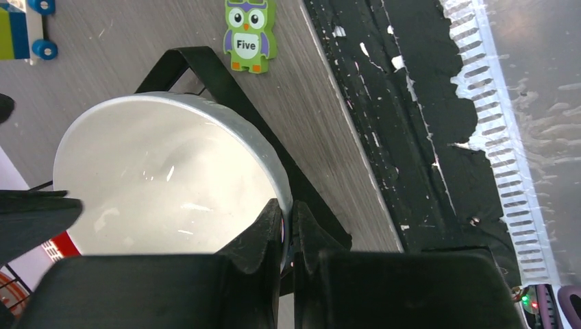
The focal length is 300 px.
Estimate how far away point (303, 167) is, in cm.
35.5
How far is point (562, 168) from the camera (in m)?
0.253
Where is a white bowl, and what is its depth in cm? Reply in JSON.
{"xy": [168, 166], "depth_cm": 18.0}
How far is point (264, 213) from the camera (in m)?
0.113
